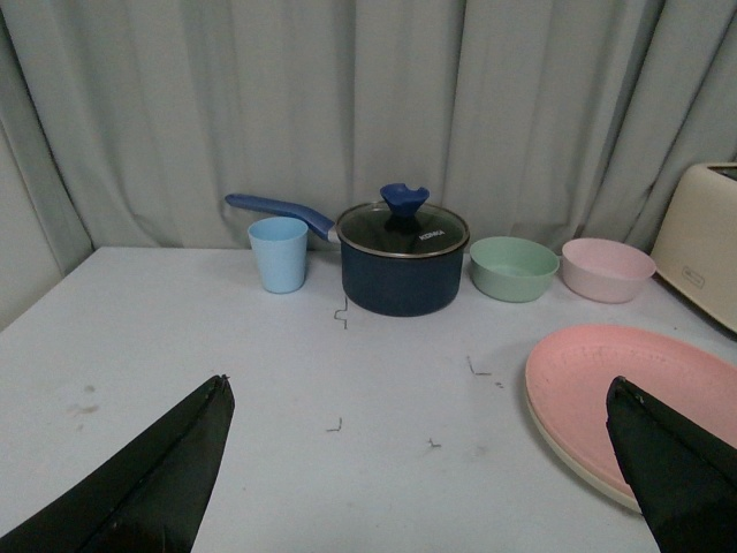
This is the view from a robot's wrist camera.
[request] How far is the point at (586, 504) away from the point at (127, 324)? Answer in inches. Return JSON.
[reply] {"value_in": 20.6}
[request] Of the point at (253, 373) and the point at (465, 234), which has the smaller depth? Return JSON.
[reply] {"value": "point at (253, 373)"}
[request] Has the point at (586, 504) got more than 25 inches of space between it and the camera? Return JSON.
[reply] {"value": false}
